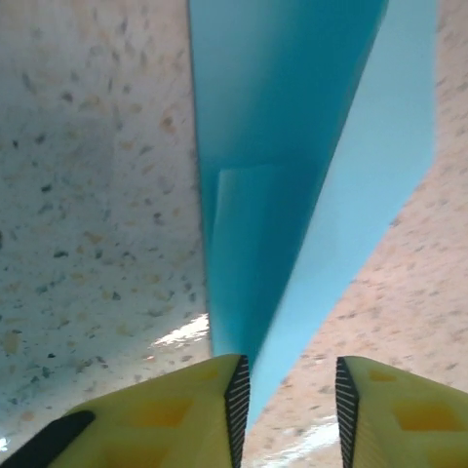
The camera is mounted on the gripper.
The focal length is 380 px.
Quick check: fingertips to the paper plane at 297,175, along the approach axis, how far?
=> 4.9 centimetres
